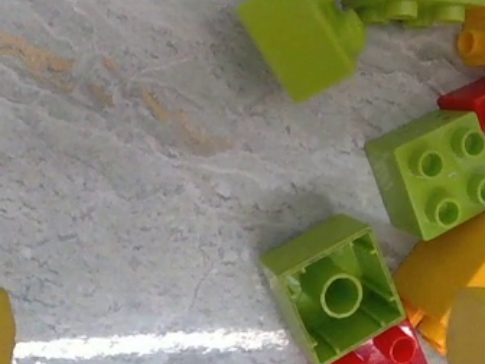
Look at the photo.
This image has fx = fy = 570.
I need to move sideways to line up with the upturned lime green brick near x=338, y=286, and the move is 3.3 centimetres right.
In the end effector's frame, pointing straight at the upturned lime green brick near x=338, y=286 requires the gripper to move down.
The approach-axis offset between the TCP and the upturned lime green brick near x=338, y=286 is 6.3 centimetres.
